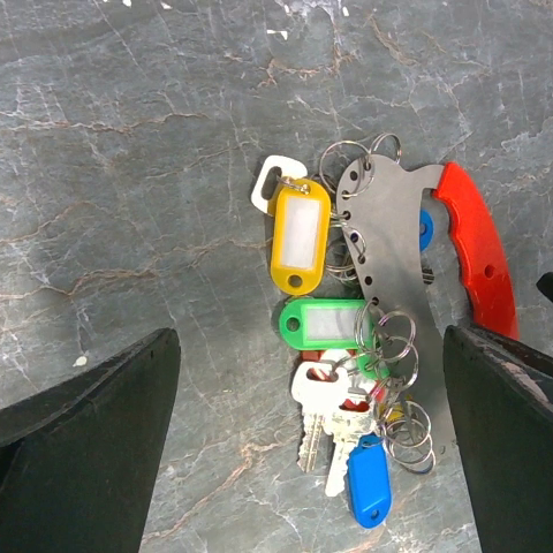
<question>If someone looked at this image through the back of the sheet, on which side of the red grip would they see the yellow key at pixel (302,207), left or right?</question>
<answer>right</answer>
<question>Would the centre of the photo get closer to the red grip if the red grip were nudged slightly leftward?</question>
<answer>yes</answer>
